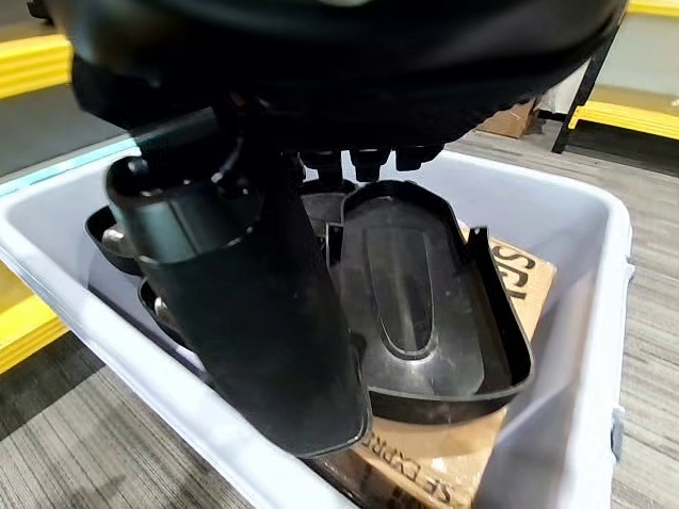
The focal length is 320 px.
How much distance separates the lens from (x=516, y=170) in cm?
32.7

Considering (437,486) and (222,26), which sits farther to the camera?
(437,486)

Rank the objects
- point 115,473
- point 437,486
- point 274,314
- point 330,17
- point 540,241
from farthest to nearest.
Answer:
point 115,473, point 540,241, point 437,486, point 274,314, point 330,17

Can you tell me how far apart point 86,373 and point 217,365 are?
2.809 ft

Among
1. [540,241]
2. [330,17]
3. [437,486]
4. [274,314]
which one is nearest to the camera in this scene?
[330,17]

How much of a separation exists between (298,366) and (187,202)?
45mm

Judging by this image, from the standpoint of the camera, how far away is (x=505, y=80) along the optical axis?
5.3cm

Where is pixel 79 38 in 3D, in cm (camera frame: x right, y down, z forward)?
(-3.5, -2.9, 4.4)

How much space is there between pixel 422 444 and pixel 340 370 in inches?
5.21

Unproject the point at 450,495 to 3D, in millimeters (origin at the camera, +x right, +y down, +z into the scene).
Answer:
(59, 129, 167)

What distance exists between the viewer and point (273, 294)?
0.067m

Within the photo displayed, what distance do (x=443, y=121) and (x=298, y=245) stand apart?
38mm

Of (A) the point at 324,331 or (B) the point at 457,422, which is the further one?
(B) the point at 457,422

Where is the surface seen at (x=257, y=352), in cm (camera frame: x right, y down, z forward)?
(-1.8, 2.2, 7.0)

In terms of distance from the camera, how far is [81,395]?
664 mm

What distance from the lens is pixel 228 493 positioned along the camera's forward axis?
521mm

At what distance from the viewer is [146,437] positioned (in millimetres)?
596

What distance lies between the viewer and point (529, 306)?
26.6 cm

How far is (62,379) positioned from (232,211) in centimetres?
90.3

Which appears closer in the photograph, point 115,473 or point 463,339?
point 463,339

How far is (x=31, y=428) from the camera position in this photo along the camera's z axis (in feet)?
1.999

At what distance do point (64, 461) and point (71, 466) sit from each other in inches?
0.82

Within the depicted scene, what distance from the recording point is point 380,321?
0.698ft
